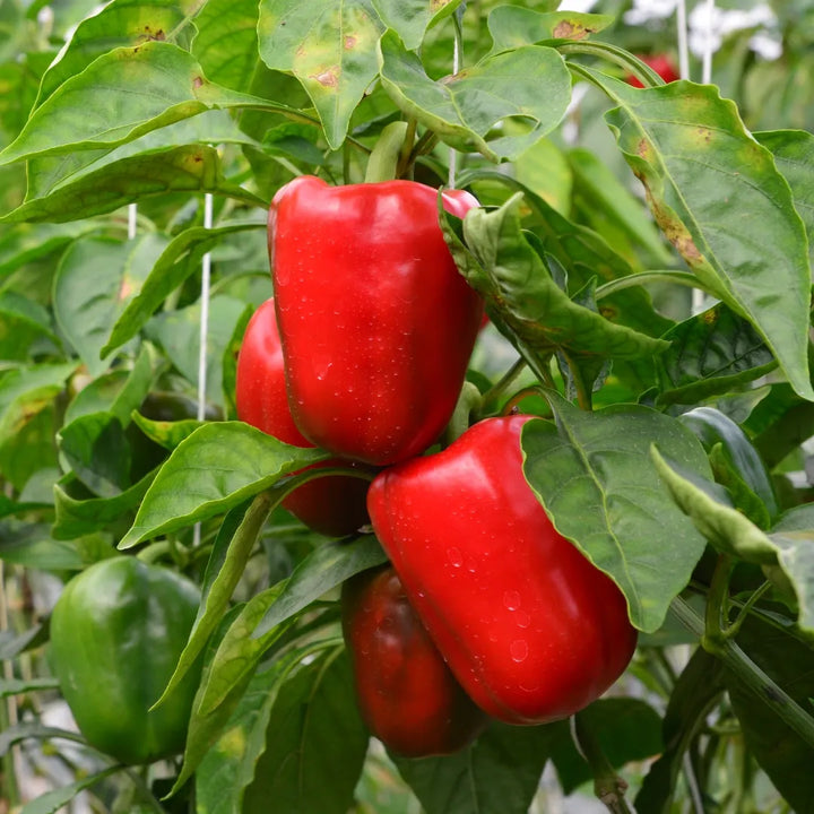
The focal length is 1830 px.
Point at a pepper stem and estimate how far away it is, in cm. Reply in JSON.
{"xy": [387, 153], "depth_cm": 64.4}
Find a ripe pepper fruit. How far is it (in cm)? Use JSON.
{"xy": [501, 580], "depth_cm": 58.5}
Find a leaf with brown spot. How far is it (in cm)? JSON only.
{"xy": [721, 207], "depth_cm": 56.8}
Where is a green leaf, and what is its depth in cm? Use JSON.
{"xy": [617, 496], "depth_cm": 55.9}
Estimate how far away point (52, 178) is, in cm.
63.6
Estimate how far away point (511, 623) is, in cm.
58.4
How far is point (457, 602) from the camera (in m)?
0.594
